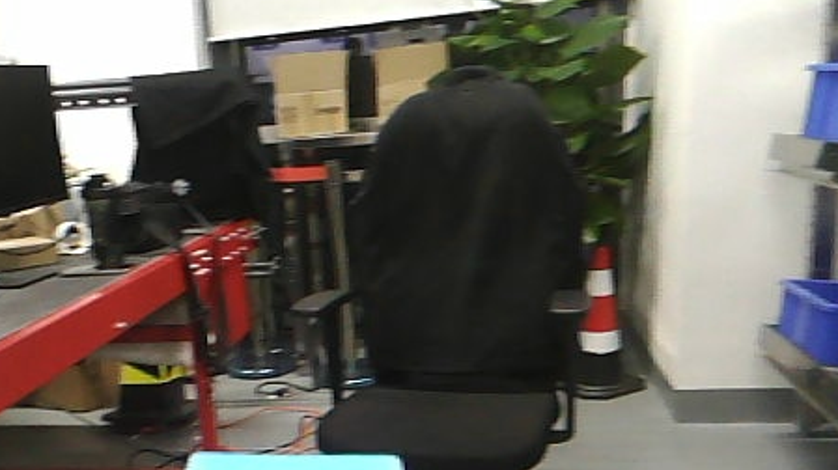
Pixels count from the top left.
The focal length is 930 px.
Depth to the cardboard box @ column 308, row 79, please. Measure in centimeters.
About 328 cm
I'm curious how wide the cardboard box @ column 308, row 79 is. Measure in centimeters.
About 26 cm
